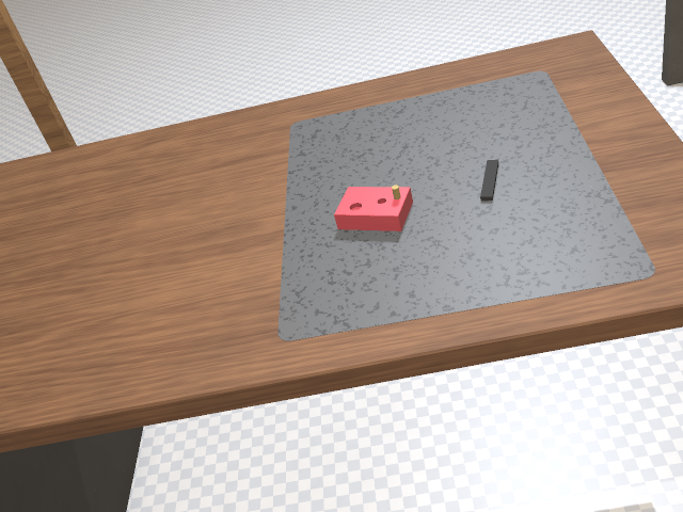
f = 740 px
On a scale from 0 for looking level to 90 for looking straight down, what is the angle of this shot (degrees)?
38 deg.

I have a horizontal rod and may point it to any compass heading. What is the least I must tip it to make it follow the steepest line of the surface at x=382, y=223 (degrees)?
90 deg.

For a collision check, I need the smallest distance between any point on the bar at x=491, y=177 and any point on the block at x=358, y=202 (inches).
3.0 inches.

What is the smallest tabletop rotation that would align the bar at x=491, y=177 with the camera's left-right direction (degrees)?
76 deg.

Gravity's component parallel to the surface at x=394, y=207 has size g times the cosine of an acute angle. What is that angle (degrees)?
89 deg.

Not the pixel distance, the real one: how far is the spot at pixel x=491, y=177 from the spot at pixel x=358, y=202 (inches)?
6.1 inches.

